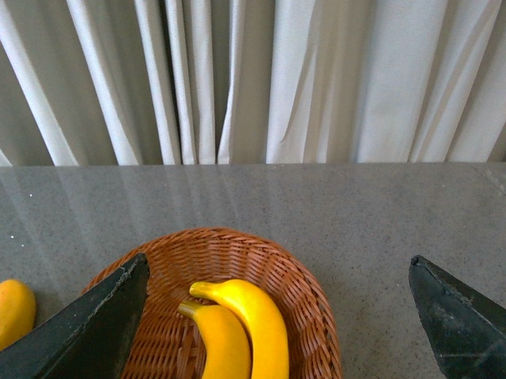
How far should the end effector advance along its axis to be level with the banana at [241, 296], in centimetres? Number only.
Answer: 14.5
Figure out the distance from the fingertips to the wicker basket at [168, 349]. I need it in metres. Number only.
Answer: 0.263
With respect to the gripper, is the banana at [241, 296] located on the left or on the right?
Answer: left
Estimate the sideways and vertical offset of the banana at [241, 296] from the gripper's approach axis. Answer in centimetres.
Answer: left by 2.0, down by 17.8
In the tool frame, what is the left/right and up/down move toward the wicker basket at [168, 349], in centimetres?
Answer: left by 9.2, down by 21.8
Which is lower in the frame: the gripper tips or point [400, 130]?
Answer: the gripper tips
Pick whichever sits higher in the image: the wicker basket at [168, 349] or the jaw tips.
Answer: the jaw tips
